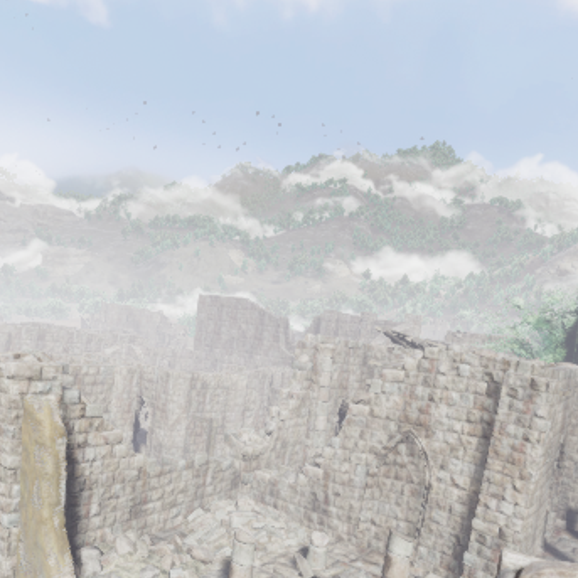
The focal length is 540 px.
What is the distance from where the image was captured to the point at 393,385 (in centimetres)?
1770

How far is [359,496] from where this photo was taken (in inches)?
694

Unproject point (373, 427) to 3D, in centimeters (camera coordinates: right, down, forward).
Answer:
(280, 477, 1784)

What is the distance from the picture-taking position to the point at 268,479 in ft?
64.8

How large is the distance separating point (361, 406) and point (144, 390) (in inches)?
673

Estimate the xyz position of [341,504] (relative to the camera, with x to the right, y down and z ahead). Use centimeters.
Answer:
(179, 756, 1790)

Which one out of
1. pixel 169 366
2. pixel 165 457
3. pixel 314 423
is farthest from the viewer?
pixel 169 366

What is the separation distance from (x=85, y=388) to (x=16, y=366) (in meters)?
13.1

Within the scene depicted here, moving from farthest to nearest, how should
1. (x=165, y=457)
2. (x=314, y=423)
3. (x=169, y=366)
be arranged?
1. (x=169, y=366)
2. (x=314, y=423)
3. (x=165, y=457)

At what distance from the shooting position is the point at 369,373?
93.5 feet

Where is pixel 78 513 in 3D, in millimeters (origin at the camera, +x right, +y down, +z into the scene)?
(-5857, 6269, 13854)

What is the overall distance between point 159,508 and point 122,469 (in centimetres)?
234

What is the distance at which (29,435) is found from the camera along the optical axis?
12178 millimetres

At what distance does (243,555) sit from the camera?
11.7 m

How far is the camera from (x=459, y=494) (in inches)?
630

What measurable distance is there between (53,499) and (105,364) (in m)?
14.9

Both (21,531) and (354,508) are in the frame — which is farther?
(354,508)

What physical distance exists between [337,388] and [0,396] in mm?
16745

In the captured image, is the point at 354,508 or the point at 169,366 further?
the point at 169,366

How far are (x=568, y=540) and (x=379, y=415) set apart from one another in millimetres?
10862

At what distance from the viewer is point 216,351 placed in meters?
55.6

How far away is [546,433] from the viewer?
599 inches

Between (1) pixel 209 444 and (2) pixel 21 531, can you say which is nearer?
(2) pixel 21 531
